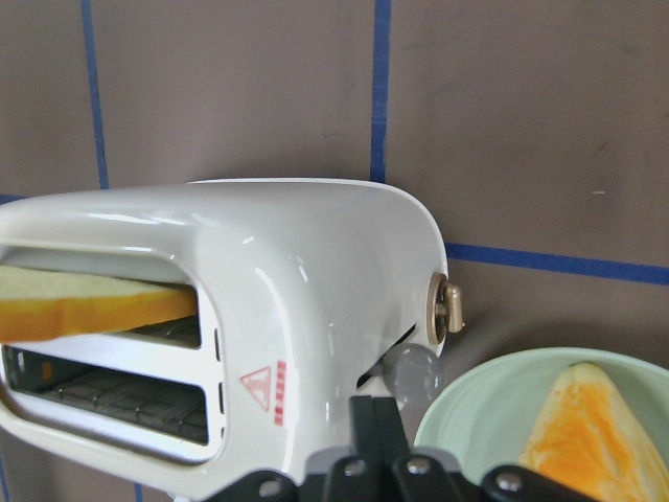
Could you estimate how far the spot at x=217, y=43 is from the camera?
It's about 33.1 cm away.
Work out how far the spot at x=541, y=451 is from the camera's viewpoint.
The camera is 26.5 cm from the spot at x=541, y=451.
What's the distance between the spot at x=581, y=439 and the spot at x=248, y=244?
approx 20.6 cm
Give the depth of the spot at x=313, y=224 relative to the camera.
About 18.0 cm.
Which is the closer of the two, the spot at x=248, y=244 or the spot at x=581, y=439?
Going with the spot at x=248, y=244.
Depth estimate for the spot at x=484, y=127, please.
The depth is 27.3 cm.
Depth of the spot at x=197, y=94 from the viewer?
About 34.8 cm from the camera.
how far the spot at x=484, y=127 from the spot at x=541, y=451
My estimate is 18.2 cm.
